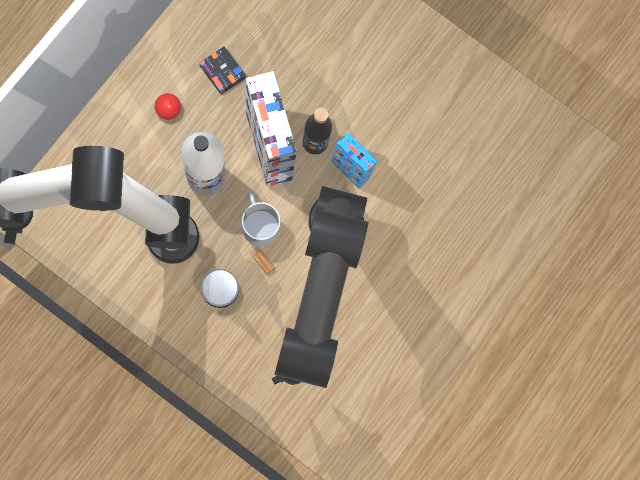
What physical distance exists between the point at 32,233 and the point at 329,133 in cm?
70.9

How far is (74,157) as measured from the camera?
2.092 meters

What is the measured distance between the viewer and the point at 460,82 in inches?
109.93

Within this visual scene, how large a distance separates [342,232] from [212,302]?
0.499 metres

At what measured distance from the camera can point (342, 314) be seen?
2.677 m

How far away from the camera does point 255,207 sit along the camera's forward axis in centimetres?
265.6

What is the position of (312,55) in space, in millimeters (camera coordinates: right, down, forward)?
(-18, -435, 2782)

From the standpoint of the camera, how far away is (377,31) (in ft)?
9.193

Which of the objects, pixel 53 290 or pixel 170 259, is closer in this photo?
pixel 170 259

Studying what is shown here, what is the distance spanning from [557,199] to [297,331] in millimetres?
820

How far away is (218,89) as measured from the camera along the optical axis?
2.731 m

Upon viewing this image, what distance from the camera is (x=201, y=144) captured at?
240.8 centimetres

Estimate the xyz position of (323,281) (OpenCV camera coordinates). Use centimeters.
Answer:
(0.7, 7.9, 225.3)

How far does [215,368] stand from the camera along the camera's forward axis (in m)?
2.638

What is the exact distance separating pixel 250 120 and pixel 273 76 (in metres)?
0.205

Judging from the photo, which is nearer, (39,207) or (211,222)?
(39,207)

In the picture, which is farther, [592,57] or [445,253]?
[592,57]
